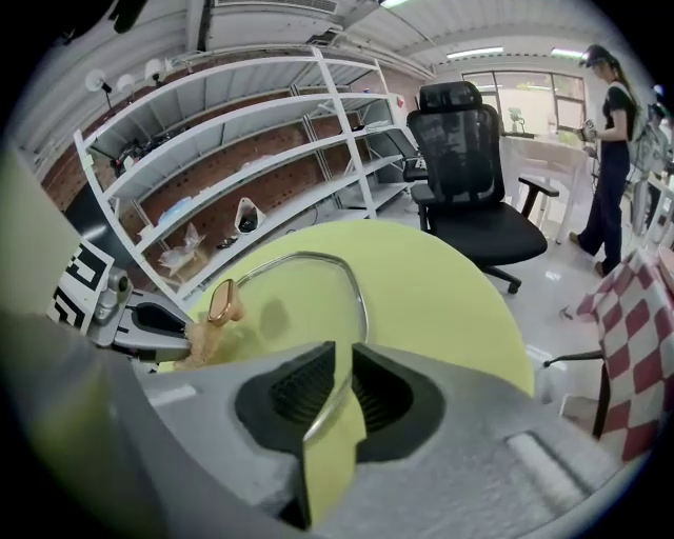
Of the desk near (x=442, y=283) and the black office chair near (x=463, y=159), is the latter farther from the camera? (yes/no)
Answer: yes
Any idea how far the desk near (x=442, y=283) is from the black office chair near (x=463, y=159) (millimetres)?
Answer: 948 millimetres
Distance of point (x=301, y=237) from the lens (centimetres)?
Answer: 38.4 centimetres
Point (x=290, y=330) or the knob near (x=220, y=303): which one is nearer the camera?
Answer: the knob near (x=220, y=303)
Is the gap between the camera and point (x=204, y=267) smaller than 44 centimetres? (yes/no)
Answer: no
